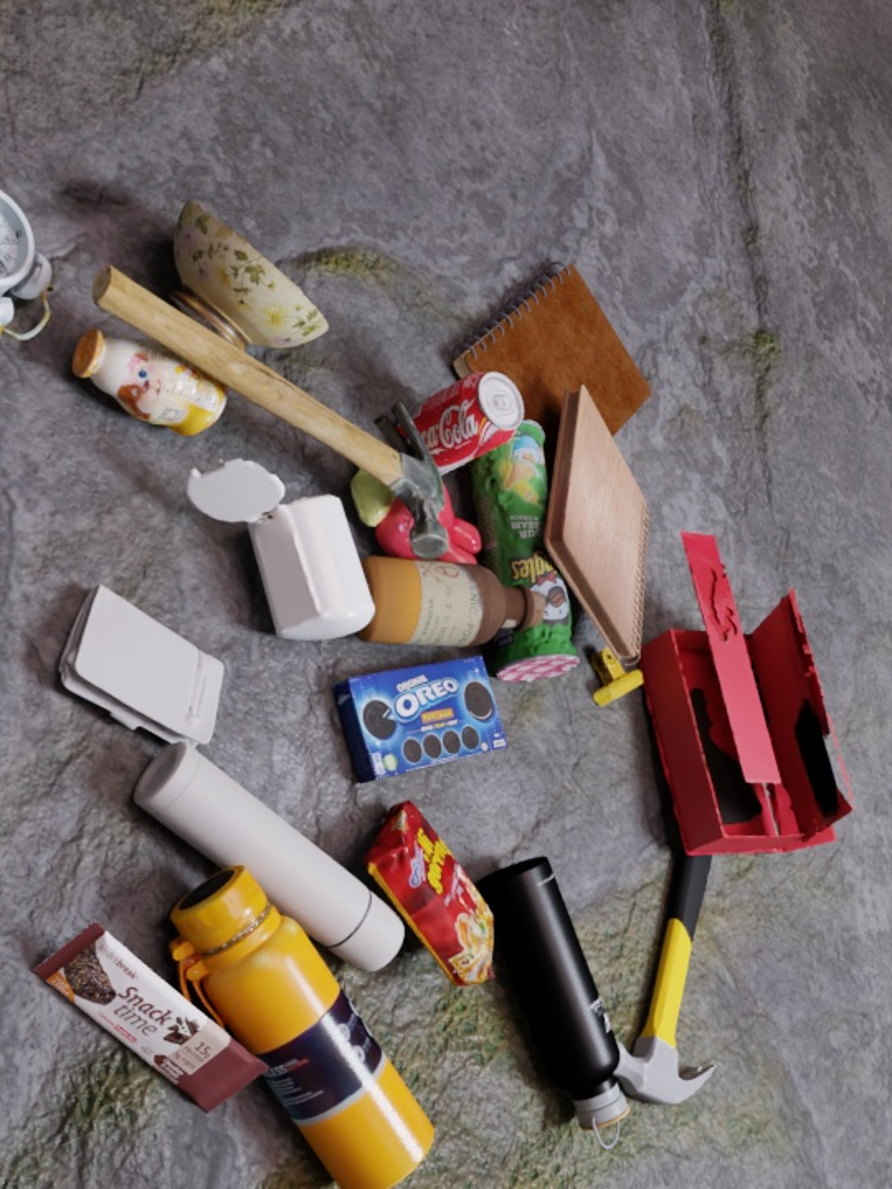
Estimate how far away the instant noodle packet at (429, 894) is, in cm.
114.3
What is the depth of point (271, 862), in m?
1.040
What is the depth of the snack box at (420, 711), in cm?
121.6
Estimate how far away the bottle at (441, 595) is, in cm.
121.7
